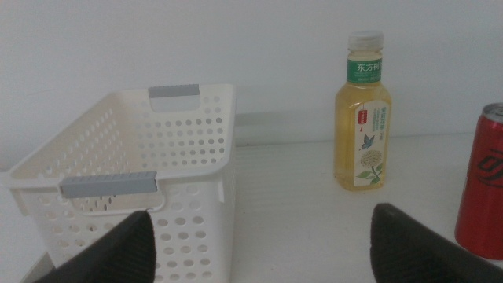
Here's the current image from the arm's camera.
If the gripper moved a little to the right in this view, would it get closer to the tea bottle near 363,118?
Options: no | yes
yes
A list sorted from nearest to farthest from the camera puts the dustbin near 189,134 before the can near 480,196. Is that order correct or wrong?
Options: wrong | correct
wrong
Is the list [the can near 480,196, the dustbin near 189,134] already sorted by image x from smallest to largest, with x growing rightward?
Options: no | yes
no
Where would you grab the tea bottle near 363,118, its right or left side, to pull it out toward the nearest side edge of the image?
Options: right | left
right
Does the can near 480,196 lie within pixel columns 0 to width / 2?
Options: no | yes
no
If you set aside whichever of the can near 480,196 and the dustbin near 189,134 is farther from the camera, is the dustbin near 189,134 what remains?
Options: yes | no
no
